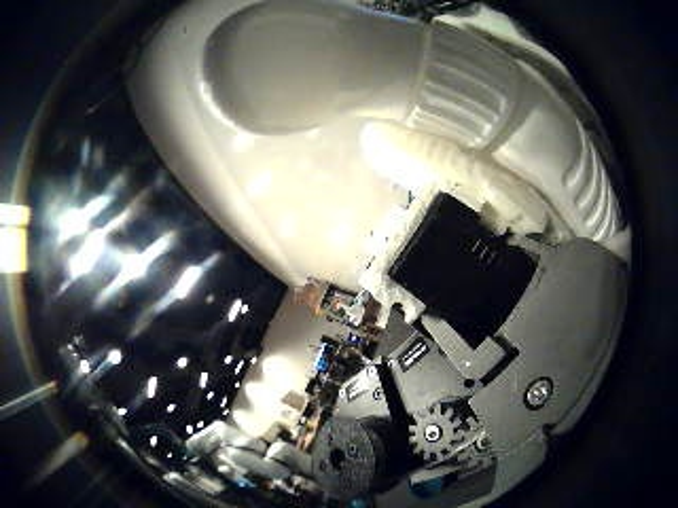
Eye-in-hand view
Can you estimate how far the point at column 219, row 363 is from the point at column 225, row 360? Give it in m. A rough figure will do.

0.25 metres

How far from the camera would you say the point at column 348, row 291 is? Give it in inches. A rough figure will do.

97 inches

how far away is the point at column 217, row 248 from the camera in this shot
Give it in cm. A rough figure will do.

320 centimetres

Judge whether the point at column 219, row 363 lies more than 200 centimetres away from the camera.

yep

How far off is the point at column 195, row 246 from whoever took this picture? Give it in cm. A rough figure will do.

266 centimetres

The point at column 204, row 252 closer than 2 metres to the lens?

nope

